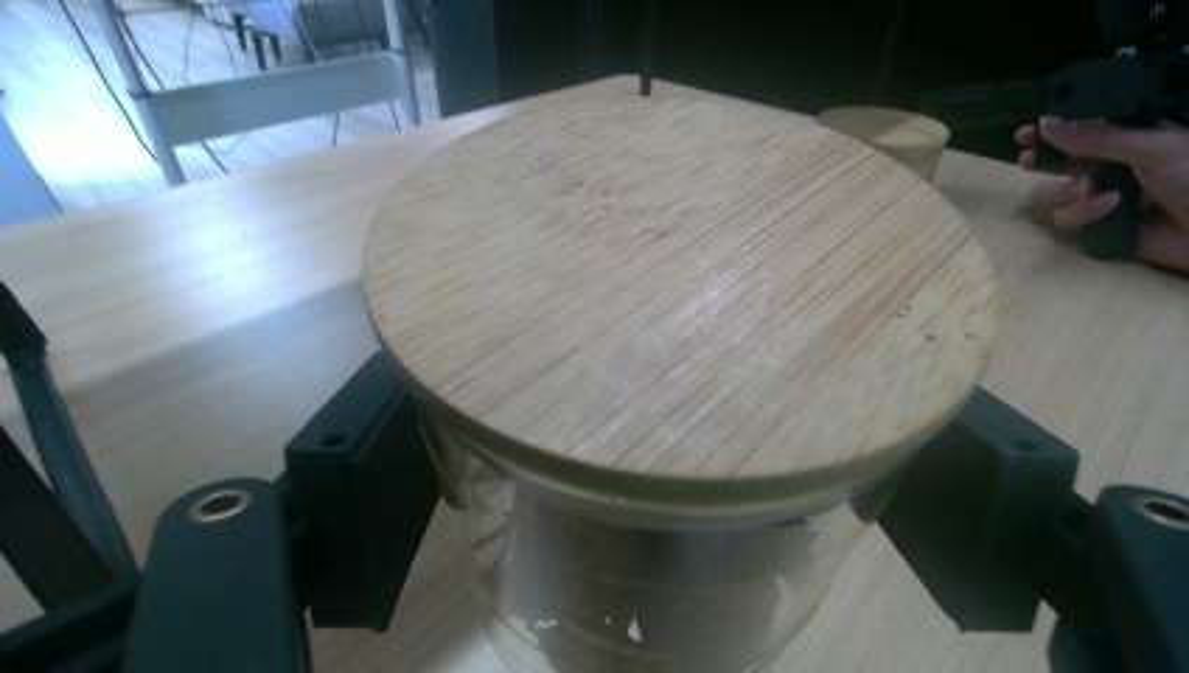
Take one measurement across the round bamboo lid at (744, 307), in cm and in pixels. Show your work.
True size: about 6.8 cm
Opposite edges: (371, 307), (994, 307)
Apparent size = 994 - 371 = 623 px
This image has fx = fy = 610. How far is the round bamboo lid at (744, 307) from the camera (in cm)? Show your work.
Distance = focal length * true size / apparent size = 610 * 6.8 / 623 = 6.7 cm
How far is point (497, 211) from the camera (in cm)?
7.8
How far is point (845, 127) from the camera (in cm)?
32.8
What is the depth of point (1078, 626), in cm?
6.3
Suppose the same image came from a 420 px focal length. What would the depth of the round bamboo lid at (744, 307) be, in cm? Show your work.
Distance = focal length * true size / apparent size = 420 * 6.8 / 623 = 4.6 cm
